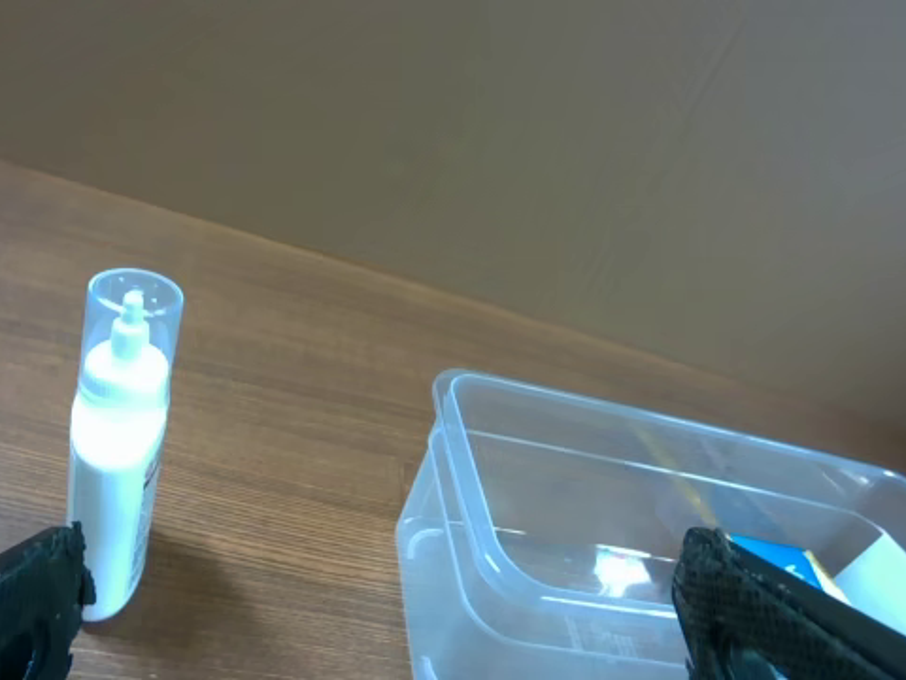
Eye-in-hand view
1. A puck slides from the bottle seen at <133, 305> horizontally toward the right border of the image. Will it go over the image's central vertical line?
yes
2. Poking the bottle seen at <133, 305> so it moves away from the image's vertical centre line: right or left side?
right
